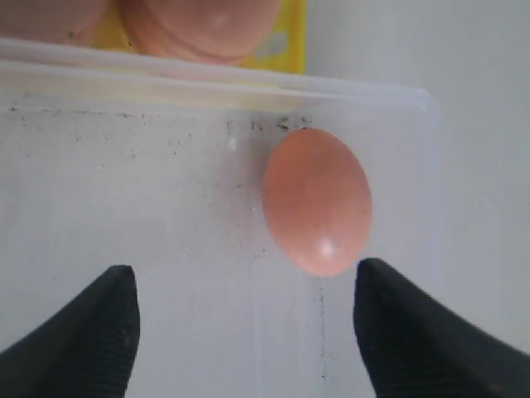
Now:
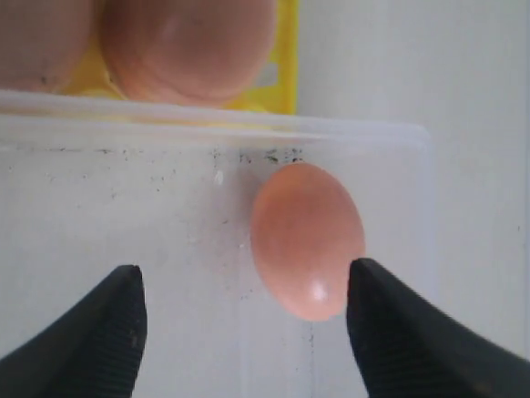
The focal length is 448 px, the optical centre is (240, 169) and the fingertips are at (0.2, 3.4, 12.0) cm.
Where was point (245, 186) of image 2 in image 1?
[257, 152]
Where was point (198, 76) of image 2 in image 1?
[210, 35]
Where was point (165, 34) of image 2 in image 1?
out of view
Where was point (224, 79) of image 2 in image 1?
[235, 39]
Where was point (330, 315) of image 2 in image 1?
[338, 270]
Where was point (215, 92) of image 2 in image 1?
[226, 51]
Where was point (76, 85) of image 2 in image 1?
[98, 45]
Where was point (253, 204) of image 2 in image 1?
[265, 167]
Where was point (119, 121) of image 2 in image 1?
[134, 76]
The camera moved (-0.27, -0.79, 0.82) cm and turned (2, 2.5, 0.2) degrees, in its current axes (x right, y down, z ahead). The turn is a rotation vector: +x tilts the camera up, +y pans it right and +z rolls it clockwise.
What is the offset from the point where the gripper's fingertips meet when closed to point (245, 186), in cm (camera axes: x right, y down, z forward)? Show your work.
Match in image 1: (257, 152)
Lens distortion: small
Corrected for the turn = (257, 152) rotated by (-2, -2.5, -0.2) degrees = (237, 168)
Parallax in y = 168 - 186 = -18 px
Pixels from centre = 168 - 169 = -1 px
Depth = (focal length · move down - pixels from centre · move ahead) / parallax = (448 · (-0.79) - (-1) · 0.82) / (-18) = (-353.92 - (-0.82)) / (-18) = -353.1 / (-18) = 19.6 cm
Right of the camera = (x - centre x) · depth / focal length = (245 - 240) · 19.6 / 448 = 0.2 cm
Down from the camera = (y - centre y) · depth / focal length = (186 - 169) · 19.6 / 448 = 0.7 cm
From the fingertips = (right, down, depth) - fingertips = (0.2, 0.7, 19.6) - (0.2, 3.4, 12.0) = (0.0, -2.7, 7.6) cm
If I closed now, would that point be between the fingertips? no
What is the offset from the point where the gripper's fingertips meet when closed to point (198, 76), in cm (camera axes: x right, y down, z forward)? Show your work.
Match in image 1: (210, 35)
Lens distortion: small
Corrected for the turn = (210, 35) rotated by (-2, -2.5, -0.2) degrees = (190, 52)
Parallax in y = 52 - 76 = -24 px
Pixels from centre = 52 - 169 = -117 px
Depth = (focal length · move down - pixels from centre · move ahead) / parallax = (448 · (-0.79) - (-117) · 0.82) / (-24) = (-353.92 - (-95.94)) / (-24) = -257.98 / (-24) = 10.7 cm
Right of the camera = (x - centre x) · depth / focal length = (198 - 240) · 10.7 / 448 = -1.0 cm
Down from the camera = (y - centre y) · depth / focal length = (76 - 169) · 10.7 / 448 = -2.2 cm
From the fingertips = (right, down, depth) - fingertips = (-1.0, -2.2, 10.7) - (0.2, 3.4, 12.0) = (-1.2, -5.6, -1.3) cm
If I closed now, would that point be between the fingertips? no
